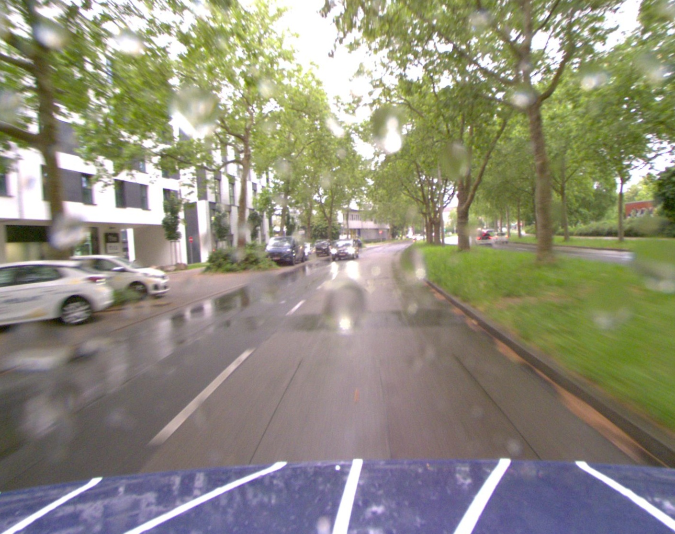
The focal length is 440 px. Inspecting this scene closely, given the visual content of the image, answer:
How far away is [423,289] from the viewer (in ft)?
50.7

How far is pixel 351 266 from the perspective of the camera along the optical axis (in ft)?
86.1

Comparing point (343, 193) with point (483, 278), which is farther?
point (343, 193)

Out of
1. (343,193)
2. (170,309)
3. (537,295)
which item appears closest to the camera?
(537,295)

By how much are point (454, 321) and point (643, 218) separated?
55478 millimetres

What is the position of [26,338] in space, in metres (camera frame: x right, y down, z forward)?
(-6.43, 1.45, 9.53)

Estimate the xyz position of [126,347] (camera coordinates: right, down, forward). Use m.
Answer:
(-3.75, 1.42, 8.11)

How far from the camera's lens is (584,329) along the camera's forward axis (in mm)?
6441

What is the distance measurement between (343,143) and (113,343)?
1175 inches

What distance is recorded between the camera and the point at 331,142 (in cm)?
3318

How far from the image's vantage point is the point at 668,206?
35591 millimetres

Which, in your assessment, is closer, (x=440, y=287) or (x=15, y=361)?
(x=15, y=361)

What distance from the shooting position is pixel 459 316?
9373 millimetres

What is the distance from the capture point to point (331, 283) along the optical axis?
1728 centimetres

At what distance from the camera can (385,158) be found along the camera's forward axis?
37.8 m

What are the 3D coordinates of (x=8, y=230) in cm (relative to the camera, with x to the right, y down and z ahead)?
(-1986, -229, 2749)

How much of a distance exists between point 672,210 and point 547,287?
3639cm

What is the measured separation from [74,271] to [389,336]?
7.14 m

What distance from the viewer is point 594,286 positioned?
35.6ft

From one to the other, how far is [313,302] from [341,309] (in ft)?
5.37

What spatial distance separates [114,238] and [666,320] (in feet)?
124

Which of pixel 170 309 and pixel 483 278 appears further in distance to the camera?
pixel 483 278

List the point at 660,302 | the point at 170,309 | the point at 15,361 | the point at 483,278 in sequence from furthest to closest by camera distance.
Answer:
the point at 483,278 → the point at 170,309 → the point at 660,302 → the point at 15,361
